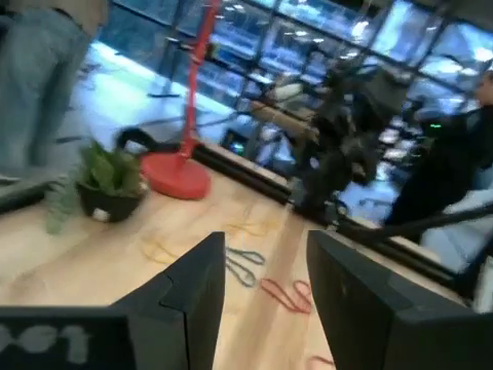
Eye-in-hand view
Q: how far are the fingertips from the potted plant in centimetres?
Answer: 37.3 cm
